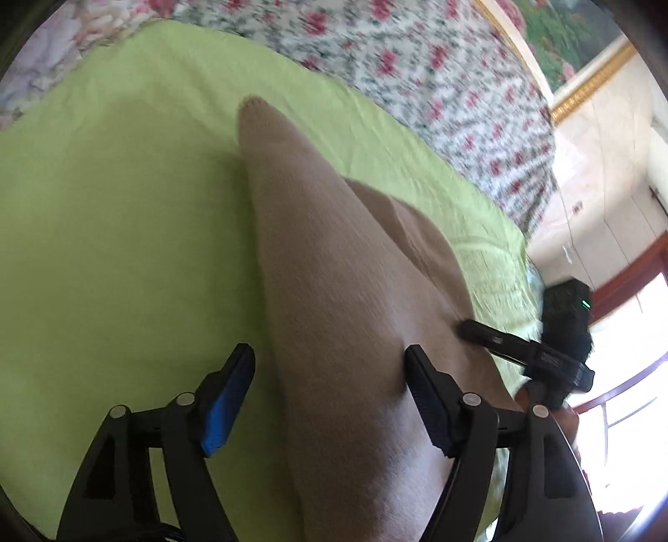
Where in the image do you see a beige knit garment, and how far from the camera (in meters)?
[334, 271], 0.121 meters

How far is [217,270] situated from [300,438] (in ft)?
0.355

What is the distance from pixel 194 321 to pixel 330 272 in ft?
0.263

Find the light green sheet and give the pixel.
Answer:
(105, 229)

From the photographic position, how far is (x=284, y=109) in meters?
0.268

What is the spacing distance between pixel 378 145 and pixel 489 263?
0.350m

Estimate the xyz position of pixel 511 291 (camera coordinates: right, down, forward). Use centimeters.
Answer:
(44.6, 2.8, 51.7)

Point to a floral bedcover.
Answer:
(397, 54)

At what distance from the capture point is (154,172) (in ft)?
0.479

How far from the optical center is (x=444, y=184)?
47.3 centimetres

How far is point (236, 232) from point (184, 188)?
0.176 ft

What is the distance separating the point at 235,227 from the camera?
171 millimetres

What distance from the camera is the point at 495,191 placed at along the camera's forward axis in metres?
0.616

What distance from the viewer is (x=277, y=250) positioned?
12.9cm

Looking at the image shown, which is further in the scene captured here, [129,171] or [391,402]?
[129,171]

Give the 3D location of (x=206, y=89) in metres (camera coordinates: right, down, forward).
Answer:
(-0.139, -0.215, 0.205)

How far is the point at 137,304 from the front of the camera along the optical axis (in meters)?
0.110

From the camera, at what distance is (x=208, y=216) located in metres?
0.162

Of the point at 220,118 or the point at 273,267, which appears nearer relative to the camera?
the point at 273,267

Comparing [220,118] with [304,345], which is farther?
[220,118]
